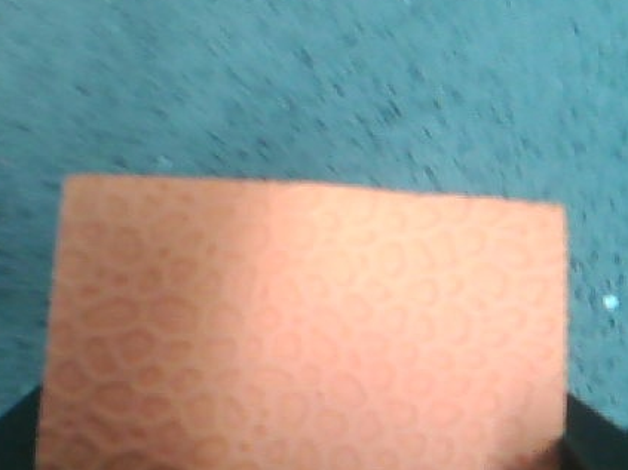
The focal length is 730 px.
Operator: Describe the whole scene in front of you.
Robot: A flat, salmon-orange rectangular object with a pattern of rounded, cell-like shapes fills much of the lower part of your view. Behind it is a blue-green surface scattered with dark flecks and a few small bright specks. Dark shapes, probably parts of your gripper, show at the bottom left and bottom right corners.
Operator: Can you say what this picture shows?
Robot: It shows a close-up of an orange-pink rectangular object with a pebbled pattern, in front of a speckled teal surface.
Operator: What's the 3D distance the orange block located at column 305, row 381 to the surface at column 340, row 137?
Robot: Roughly 0.132 m.
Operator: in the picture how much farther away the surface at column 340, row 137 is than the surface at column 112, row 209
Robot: Roughly 0.124 m.
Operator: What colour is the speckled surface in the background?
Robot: It is a dark teal, or blue-green, with darker flecks.
